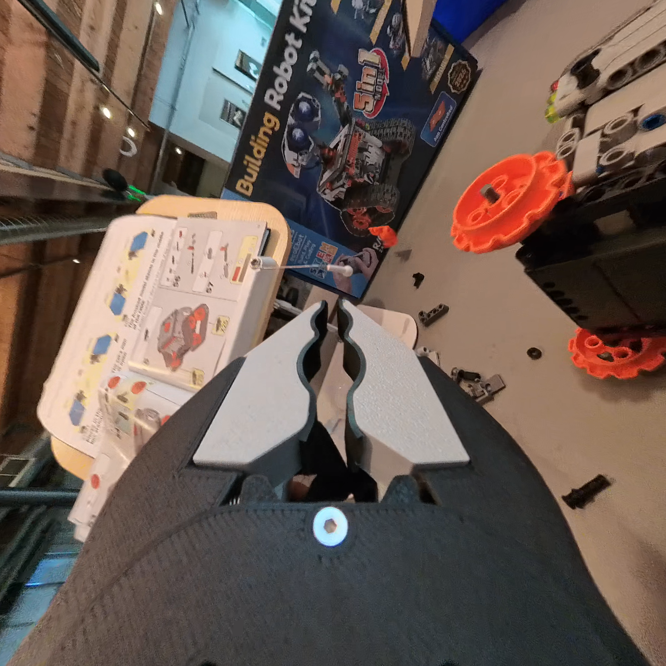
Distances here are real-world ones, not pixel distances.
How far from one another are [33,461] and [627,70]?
6.509m

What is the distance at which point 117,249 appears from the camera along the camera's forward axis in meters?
0.356

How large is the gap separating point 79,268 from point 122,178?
1714mm

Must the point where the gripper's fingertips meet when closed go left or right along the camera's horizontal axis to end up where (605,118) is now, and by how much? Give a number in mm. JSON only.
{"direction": "right", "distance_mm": 106}

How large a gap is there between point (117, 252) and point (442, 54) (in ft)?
1.495

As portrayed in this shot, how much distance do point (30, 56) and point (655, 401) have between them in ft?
17.115

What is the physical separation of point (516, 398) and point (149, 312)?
36.3 centimetres

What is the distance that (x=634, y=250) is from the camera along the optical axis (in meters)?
0.091

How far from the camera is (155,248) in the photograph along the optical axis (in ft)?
1.092

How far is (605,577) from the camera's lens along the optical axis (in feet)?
0.452

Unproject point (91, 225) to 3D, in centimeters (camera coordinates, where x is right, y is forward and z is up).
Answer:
(-329.9, 381.6, 147.1)

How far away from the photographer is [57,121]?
3733 millimetres

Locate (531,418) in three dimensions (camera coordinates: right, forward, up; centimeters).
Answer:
(13.2, 18.5, -5.7)

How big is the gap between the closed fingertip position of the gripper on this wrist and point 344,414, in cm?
24.8

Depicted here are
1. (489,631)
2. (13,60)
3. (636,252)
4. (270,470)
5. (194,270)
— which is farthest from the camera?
(13,60)

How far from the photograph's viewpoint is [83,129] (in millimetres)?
4040

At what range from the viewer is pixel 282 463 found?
6.8 centimetres

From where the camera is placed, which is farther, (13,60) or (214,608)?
(13,60)

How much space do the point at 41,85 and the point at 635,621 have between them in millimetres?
5223

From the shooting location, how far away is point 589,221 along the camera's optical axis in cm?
9.5

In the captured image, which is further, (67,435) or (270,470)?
(67,435)

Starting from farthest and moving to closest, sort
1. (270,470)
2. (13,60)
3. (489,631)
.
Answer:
(13,60) → (270,470) → (489,631)

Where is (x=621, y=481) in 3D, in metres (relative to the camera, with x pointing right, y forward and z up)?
(0.147, 0.142, -0.076)

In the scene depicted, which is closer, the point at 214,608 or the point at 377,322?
the point at 214,608

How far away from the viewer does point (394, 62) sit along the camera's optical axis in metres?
0.312

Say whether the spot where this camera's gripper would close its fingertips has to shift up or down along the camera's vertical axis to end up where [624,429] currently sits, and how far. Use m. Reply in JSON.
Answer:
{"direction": "down", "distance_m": 0.066}

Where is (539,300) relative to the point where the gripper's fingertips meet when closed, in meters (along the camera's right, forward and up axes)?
(0.150, 0.051, 0.008)
